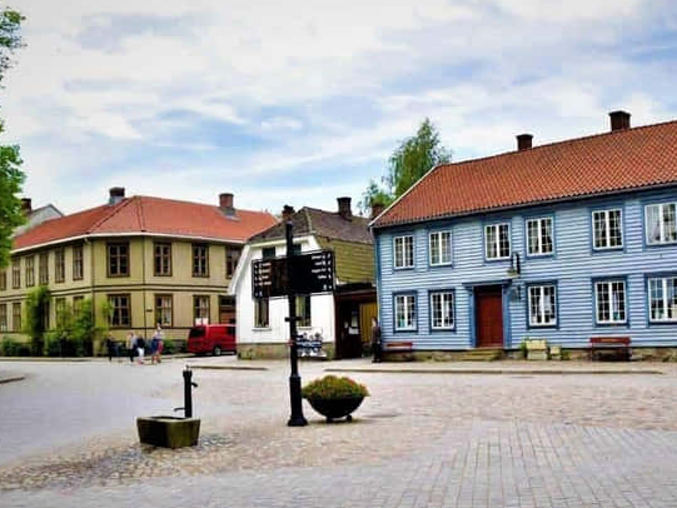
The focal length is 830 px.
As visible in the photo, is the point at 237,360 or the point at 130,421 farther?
the point at 237,360

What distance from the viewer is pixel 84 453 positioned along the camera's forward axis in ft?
38.4

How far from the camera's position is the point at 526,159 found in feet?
115

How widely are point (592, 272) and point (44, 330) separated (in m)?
43.5

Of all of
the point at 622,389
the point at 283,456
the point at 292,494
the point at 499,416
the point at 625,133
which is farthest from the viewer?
the point at 625,133

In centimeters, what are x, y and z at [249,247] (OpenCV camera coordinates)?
(-469, -35, 4459)

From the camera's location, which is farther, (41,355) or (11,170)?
(41,355)

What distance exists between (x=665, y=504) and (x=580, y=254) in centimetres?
2401

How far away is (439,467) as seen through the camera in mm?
9081

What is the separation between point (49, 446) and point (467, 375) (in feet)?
46.7

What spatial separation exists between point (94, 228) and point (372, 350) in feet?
86.0

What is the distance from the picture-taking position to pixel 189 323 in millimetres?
58695

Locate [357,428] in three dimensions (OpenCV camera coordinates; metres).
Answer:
(0.30, 2.73, 12.84)

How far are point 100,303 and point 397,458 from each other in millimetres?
49680

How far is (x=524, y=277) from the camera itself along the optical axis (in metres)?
31.3

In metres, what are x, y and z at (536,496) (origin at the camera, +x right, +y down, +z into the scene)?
(1.81, 2.21, 7.37)

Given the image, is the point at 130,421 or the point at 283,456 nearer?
the point at 283,456

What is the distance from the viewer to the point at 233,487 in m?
8.63

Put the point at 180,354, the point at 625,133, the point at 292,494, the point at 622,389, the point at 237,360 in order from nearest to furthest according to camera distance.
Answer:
1. the point at 292,494
2. the point at 622,389
3. the point at 625,133
4. the point at 237,360
5. the point at 180,354

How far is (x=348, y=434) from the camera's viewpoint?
1215 centimetres

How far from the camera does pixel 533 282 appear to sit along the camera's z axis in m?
31.0

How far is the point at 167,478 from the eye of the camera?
9.44m

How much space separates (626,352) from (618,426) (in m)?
16.9
